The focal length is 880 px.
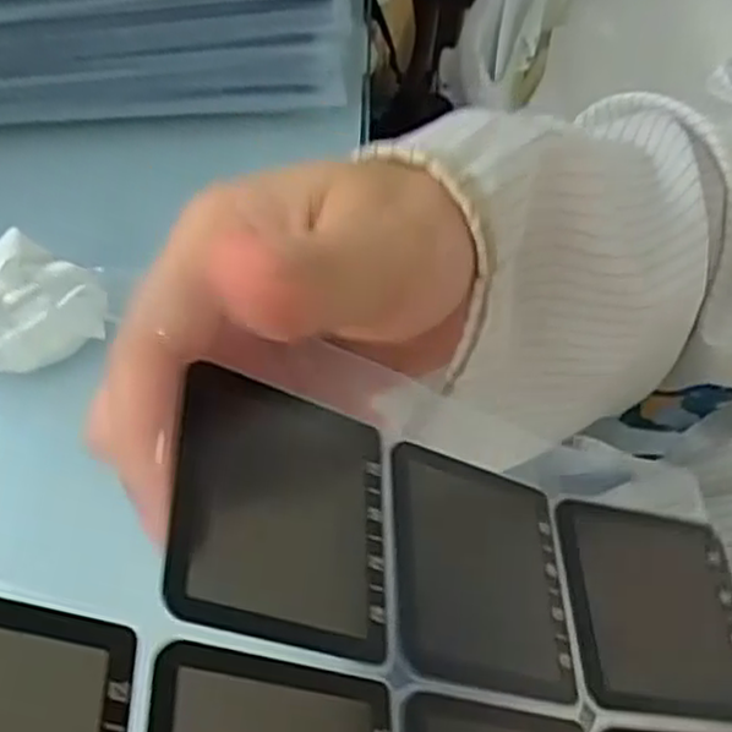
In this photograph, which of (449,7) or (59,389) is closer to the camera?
(59,389)

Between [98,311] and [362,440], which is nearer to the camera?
[362,440]

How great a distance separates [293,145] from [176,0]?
93 mm

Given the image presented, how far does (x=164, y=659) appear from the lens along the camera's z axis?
0.467 feet

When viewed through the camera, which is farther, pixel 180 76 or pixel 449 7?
pixel 449 7

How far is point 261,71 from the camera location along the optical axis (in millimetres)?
445

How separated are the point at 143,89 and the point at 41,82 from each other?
49mm

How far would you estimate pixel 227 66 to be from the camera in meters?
0.441

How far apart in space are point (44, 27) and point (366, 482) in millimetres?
326

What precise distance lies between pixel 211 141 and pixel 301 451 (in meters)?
0.318

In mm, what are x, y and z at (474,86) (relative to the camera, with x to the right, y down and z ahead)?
(102, -265, 889)

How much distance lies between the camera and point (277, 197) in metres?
0.201

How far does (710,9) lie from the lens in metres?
0.904

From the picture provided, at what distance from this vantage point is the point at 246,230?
194 mm

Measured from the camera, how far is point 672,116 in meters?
0.353

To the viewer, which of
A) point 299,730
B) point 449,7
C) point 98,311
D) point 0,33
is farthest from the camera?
point 449,7

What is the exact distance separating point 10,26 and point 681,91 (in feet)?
2.360

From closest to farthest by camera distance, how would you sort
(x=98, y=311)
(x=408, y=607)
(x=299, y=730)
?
(x=299, y=730), (x=408, y=607), (x=98, y=311)

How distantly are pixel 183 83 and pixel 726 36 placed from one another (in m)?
0.669

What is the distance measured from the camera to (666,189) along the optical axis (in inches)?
12.20

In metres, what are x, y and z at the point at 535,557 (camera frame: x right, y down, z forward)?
(0.041, 0.047, 0.213)

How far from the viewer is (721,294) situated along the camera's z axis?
1.150 feet

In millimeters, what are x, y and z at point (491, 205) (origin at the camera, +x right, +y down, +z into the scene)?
(29, -37, 215)
